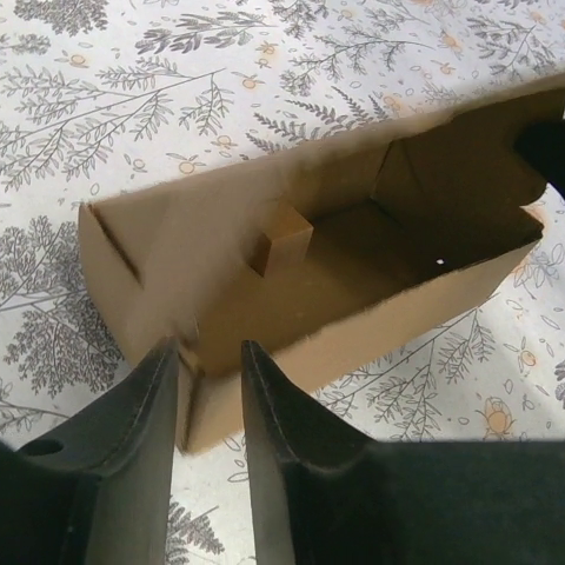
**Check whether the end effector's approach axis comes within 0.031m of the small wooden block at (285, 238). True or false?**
False.

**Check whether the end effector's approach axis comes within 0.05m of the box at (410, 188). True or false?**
False.

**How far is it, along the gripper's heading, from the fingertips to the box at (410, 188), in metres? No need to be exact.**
0.13m.

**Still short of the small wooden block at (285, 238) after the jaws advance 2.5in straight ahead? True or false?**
True.

